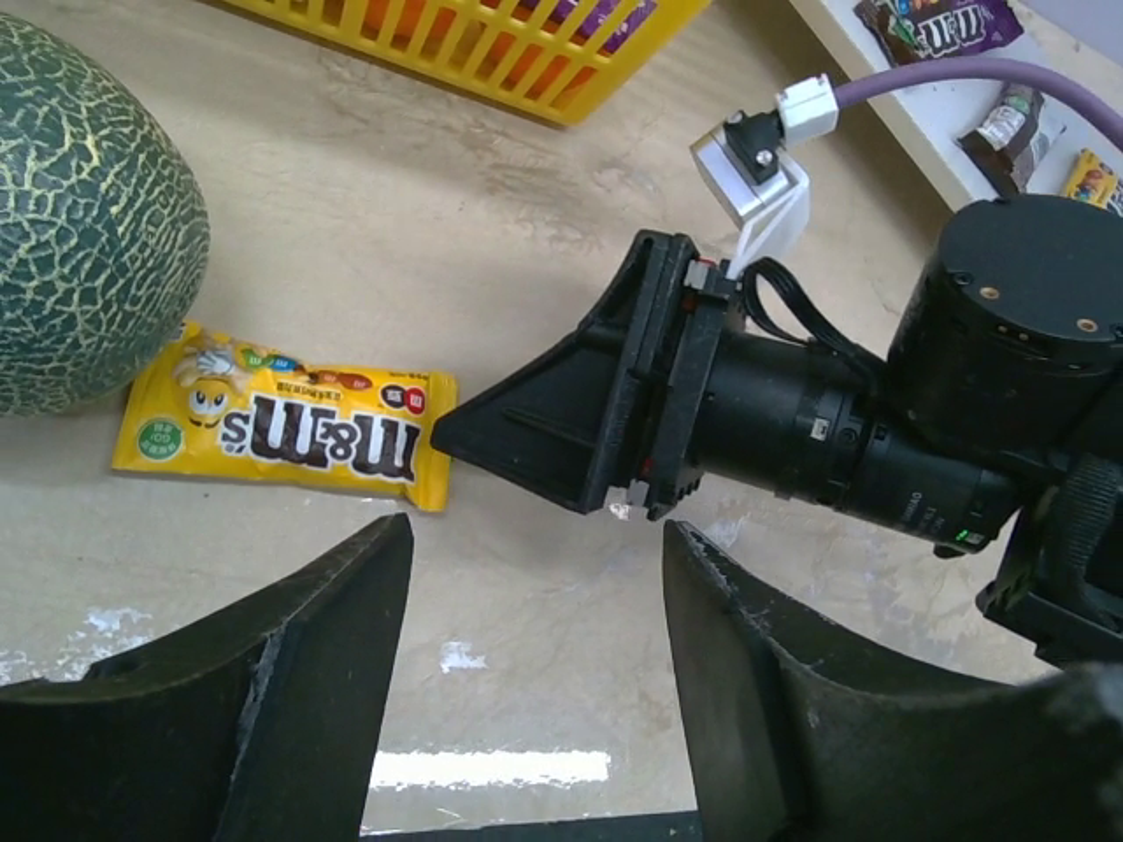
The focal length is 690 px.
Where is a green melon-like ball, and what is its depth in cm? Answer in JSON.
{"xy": [102, 214], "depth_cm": 18.4}
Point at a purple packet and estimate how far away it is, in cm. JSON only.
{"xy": [622, 34], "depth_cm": 31.1}
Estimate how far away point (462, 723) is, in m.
0.30
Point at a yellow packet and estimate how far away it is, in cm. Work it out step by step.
Location: (223, 407)
Edge pixels: (279, 480), (295, 359)
Apparent size = sqrt((295 - 279)^2 + (480 - 359)^2) = 122 px
Physical size ≈ 5.1 cm
Depth = focal length * physical size / apparent size = 690 * 5.1 / 122 = 28.8 cm
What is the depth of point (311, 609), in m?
0.09
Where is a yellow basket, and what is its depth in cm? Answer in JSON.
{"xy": [539, 57], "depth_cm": 32.9}
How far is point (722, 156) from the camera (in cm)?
25.0
